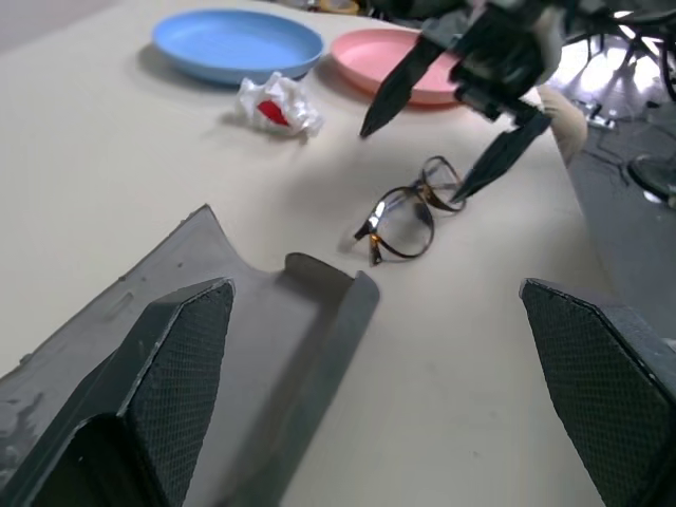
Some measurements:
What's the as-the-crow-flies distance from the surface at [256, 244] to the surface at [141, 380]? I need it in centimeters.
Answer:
21.4cm
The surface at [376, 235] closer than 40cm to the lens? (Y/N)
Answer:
Y
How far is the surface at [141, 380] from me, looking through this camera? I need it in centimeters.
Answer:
6.1cm
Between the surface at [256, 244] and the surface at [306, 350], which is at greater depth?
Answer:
the surface at [256, 244]
